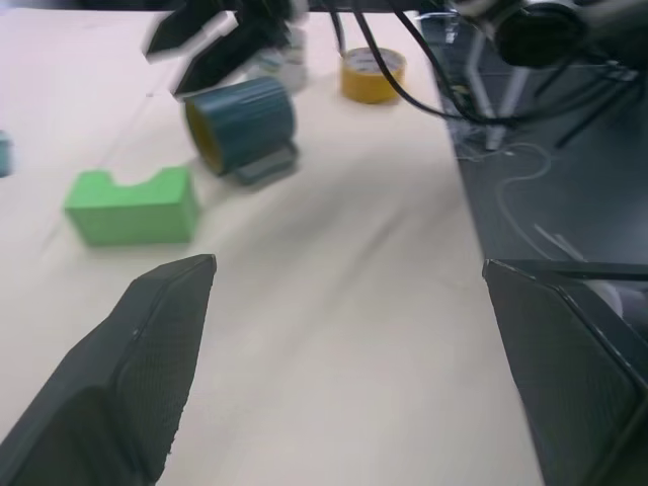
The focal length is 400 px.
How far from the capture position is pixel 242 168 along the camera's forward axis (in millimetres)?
410

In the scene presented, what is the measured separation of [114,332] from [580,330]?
7.7 centimetres

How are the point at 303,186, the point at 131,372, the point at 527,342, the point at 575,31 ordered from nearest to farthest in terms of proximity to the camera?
the point at 131,372, the point at 527,342, the point at 575,31, the point at 303,186

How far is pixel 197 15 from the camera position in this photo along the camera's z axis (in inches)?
11.59

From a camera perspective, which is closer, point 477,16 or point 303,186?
point 477,16

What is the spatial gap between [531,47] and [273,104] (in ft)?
0.760

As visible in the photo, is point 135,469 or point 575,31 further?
point 575,31

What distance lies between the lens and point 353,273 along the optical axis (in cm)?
34.1

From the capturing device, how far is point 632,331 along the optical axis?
0.065m

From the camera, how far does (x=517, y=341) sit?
86 millimetres

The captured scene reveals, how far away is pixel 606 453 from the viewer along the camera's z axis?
0.200 feet

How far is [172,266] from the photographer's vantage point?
3.36 inches

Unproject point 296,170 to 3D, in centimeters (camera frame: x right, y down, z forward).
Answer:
(-3.1, -8.2, 44.1)

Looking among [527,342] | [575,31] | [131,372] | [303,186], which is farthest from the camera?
[303,186]

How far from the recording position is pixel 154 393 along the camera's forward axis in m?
0.066

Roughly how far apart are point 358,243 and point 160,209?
0.174 m

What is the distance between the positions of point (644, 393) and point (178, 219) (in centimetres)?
33.9

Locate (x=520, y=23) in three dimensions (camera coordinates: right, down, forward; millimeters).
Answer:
(140, -158, 281)

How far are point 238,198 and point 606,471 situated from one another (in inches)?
15.08

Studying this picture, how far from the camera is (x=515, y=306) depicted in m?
0.088

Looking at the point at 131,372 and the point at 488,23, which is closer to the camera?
the point at 131,372

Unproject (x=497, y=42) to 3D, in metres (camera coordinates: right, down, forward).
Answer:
(0.129, -0.151, 0.294)
